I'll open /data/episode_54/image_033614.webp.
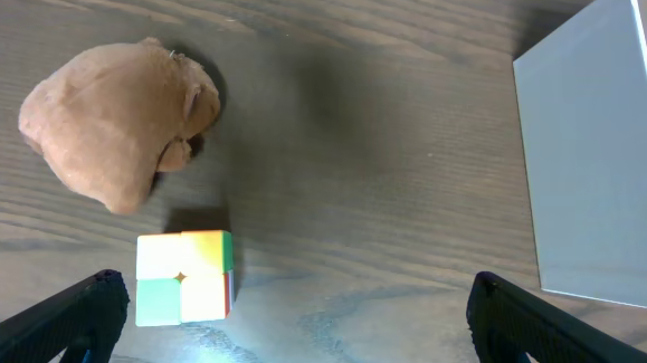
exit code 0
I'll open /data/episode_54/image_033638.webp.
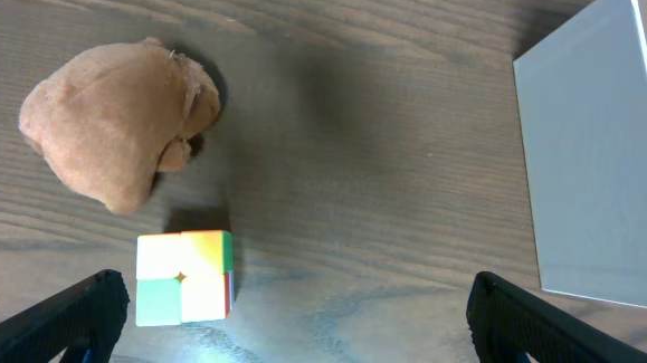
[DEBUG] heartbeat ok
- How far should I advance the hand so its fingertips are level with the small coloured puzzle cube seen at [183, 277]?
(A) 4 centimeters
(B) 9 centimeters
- B
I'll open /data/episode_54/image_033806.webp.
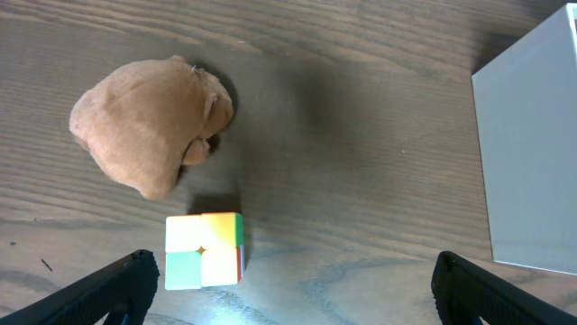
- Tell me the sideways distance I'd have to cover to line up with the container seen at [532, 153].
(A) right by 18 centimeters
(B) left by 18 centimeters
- A
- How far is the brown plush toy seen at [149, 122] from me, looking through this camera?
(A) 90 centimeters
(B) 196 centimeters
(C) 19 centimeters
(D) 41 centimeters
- C
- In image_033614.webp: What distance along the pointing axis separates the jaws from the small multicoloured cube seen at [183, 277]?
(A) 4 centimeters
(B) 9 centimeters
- B
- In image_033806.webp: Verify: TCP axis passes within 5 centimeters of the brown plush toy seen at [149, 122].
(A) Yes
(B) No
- B
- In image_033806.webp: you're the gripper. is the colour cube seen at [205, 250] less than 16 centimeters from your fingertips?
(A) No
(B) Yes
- B
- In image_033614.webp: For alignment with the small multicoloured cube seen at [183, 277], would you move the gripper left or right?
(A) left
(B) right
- A
